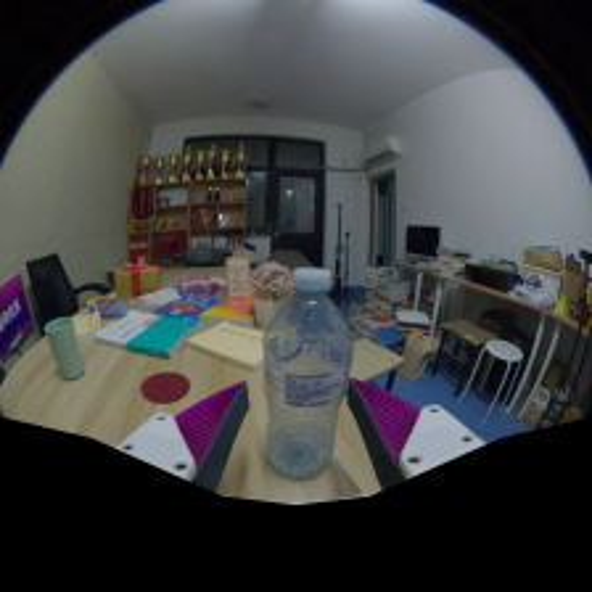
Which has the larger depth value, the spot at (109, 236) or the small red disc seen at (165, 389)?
spot at (109, 236)
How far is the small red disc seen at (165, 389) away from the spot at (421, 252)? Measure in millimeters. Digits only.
2854
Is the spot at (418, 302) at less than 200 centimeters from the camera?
no
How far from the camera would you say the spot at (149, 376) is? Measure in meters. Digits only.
0.332
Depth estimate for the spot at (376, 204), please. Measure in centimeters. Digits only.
376.9
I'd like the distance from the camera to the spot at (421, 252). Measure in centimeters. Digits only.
248.4
